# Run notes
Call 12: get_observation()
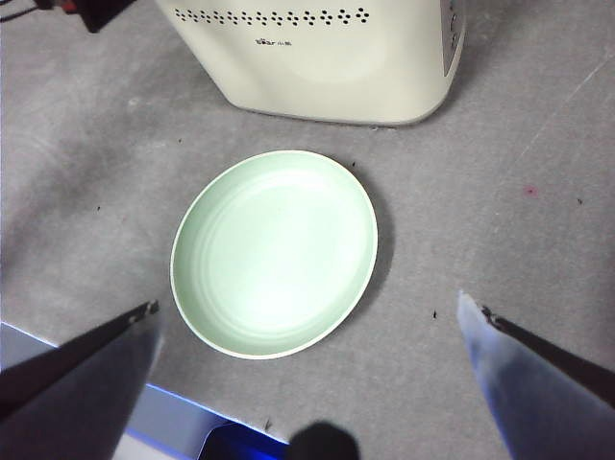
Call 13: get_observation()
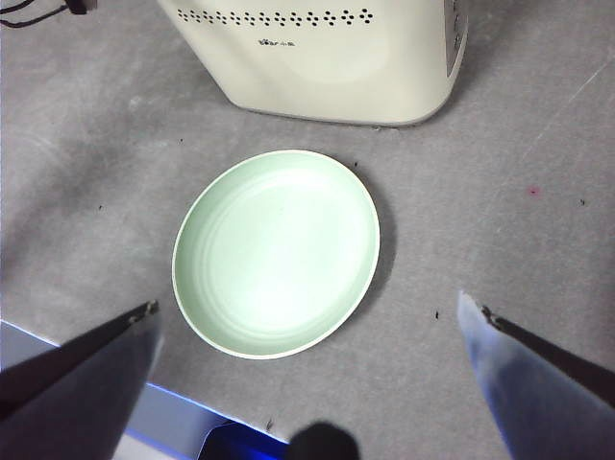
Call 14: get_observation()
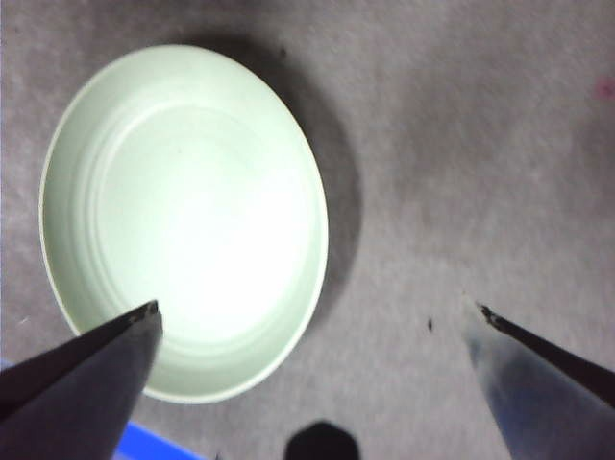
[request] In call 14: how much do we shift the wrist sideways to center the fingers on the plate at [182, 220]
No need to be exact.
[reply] left by 3 in
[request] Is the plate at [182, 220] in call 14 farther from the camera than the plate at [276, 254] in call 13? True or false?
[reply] false
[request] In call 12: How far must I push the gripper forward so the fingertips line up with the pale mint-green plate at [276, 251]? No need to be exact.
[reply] 10 in
